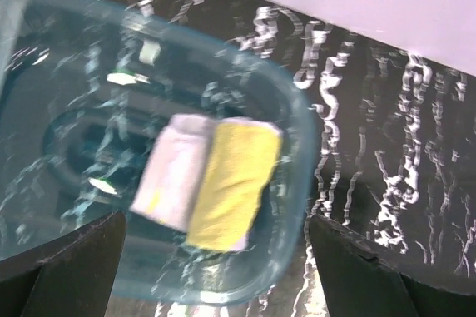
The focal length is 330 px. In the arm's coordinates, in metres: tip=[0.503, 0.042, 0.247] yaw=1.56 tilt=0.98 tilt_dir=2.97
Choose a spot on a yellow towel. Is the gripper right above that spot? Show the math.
Yellow towel: at (246, 146)
Where the gripper would land: (172, 215)
Error right in the picture ≈ 0.068 m
Error up in the picture ≈ 0.071 m
Picture right, in the arm's axes = (cos(yaw), sin(yaw)) = (cos(1.56), sin(1.56)) = (0.011, 1.000)
Picture up, in the arm's axes = (-sin(yaw), cos(yaw)) = (-1.000, 0.011)
Move = error right · picture right + error up · picture up = 0.068 · (0.011, 1.000) + 0.071 · (-1.000, 0.011) = (-0.070, 0.069) m
Goal = tip + move = (0.503, 0.042) + (-0.070, 0.069) = (0.433, 0.111) m
Distance to move = √((-0.070)² + 0.069²) = 0.098 m
Lined up (within 0.02 m)? 0.098 ≥ 0.02, so no
